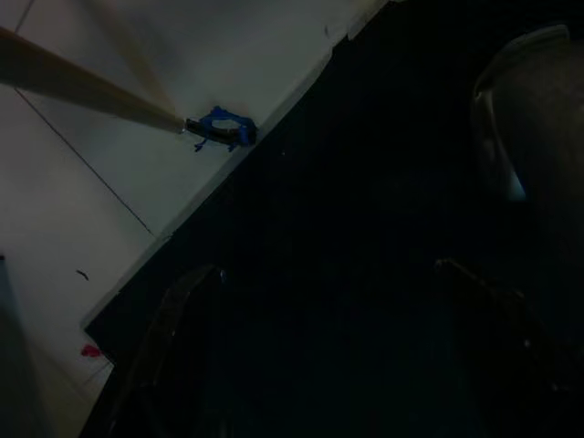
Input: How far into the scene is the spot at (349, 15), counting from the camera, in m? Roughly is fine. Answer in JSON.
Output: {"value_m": 0.35}
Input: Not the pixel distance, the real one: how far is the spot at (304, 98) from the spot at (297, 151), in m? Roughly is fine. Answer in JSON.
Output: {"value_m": 0.06}
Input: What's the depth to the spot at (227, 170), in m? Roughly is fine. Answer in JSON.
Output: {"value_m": 0.43}
